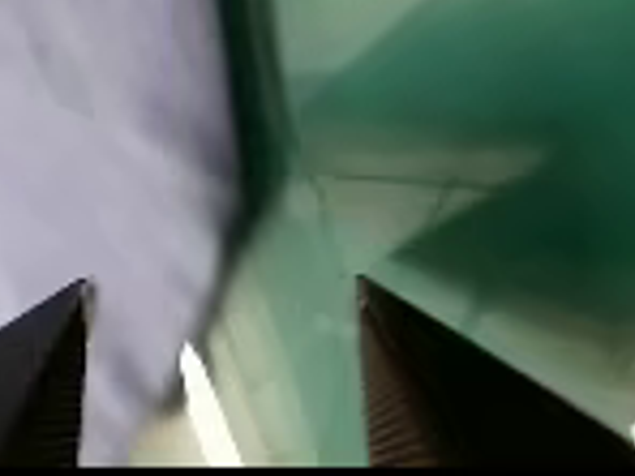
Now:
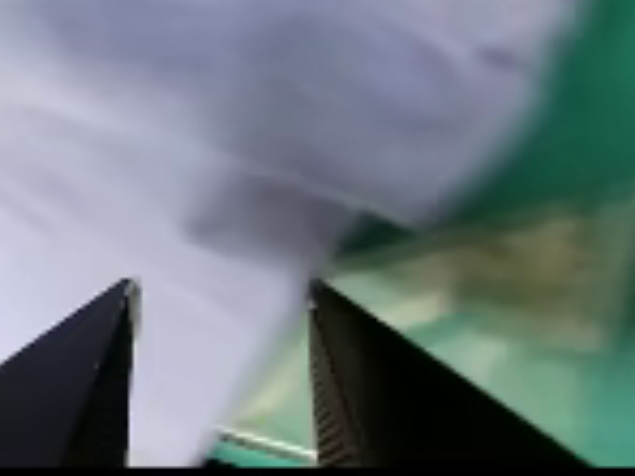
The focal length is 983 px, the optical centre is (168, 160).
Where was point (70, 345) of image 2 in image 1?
on the gripper
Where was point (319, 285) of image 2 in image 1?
on the gripper
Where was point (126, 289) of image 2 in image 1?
on the gripper
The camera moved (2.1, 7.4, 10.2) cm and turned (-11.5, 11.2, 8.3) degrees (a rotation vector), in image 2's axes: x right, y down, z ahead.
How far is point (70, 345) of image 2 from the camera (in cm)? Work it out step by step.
Same point in image 1: it moves with the camera, so can't triangulate
Depth ≈ 13.7 cm
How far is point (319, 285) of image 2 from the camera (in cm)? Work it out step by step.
Same point in image 1: it moves with the camera, so can't triangulate
Depth ≈ 17.1 cm
